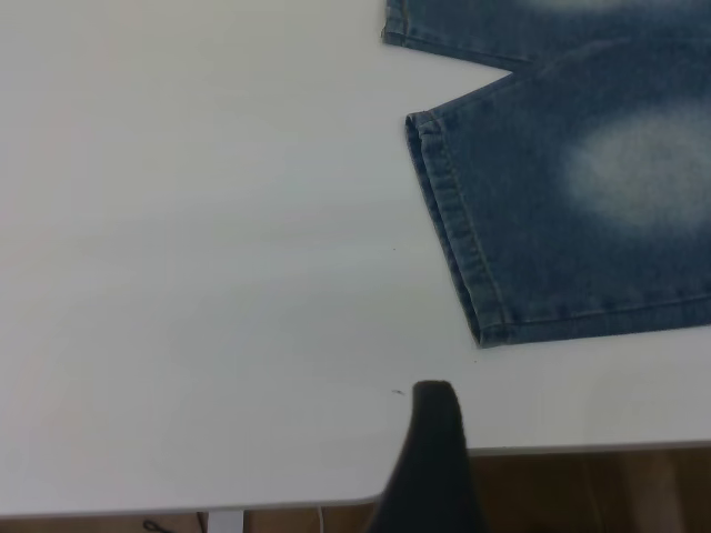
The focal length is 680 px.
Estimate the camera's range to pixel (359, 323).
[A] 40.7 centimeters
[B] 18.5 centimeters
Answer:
A
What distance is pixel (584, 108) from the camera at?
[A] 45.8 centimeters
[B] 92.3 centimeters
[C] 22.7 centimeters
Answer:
A
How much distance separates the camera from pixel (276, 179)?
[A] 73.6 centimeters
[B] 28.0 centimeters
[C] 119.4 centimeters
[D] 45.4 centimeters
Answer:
D
